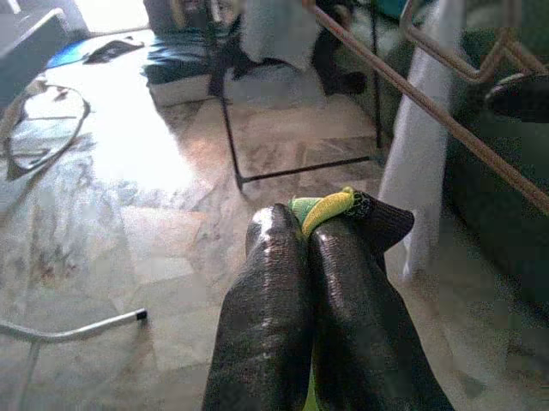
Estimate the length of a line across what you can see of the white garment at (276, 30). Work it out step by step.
True span ≈ 12.7 cm
Edge pixels: (242, 24), (316, 38)
Span in the image = √((316 - 242)² + (38 - 24)²) = 75 px
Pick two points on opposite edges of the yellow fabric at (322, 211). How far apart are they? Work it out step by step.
True span ≈ 1.5 cm
Edge pixels: (302, 226), (353, 191)
Span in the image = √((353 - 302)² + (226 - 191)²) = 62 px
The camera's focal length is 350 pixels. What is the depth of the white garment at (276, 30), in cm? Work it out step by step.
Distance = focal length × true span / span in the image = 350 × 12.7 / 75 = 59.3 cm
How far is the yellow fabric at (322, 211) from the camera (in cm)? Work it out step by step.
Distance = focal length × true span / span in the image = 350 × 1.5 / 62 = 8.5 cm
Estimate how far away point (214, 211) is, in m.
1.213
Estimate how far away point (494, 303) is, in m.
0.893
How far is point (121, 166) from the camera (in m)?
1.448
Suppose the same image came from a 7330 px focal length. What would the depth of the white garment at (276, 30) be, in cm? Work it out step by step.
Distance = focal length × true span / span in the image = 7330 × 12.7 / 75 = 1241.2 cm
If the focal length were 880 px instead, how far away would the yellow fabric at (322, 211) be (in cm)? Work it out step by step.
Distance = focal length × true span / span in the image = 880 × 1.5 / 62 = 21.3 cm
